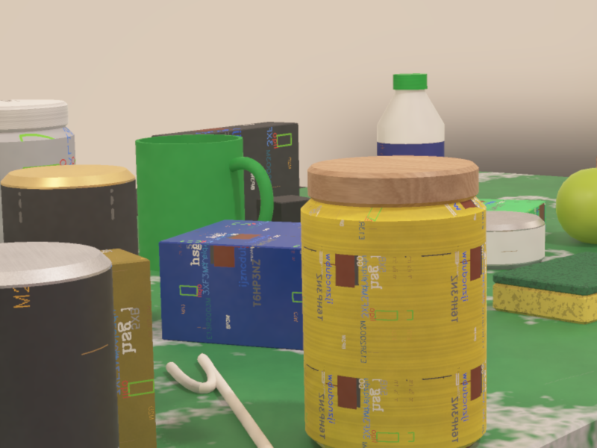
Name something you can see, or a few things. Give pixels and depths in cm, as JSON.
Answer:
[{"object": "sponge", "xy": [551, 289], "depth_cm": 89.3}]

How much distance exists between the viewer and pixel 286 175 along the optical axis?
4.376ft

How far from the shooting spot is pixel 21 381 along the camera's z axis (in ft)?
1.601

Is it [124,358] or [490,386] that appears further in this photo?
[490,386]

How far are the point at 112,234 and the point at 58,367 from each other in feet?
0.620

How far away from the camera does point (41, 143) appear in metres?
0.807

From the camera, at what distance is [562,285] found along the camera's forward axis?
88.7 centimetres

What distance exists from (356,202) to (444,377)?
8.6 centimetres

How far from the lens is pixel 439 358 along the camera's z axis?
1.992 ft

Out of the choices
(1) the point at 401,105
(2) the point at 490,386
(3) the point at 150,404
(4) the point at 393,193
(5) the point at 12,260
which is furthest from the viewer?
(1) the point at 401,105

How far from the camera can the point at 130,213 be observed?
68.8 cm

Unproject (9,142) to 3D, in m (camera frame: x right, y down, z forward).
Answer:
(-0.165, -0.047, 0.798)

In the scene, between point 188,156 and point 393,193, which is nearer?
point 393,193

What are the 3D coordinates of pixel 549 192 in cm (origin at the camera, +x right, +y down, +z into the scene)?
(27.4, -3.5, 152.7)

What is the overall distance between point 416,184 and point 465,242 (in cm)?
3.5

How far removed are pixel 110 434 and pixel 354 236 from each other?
0.472 feet

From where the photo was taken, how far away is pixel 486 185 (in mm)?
1598

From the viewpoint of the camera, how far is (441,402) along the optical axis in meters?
0.610
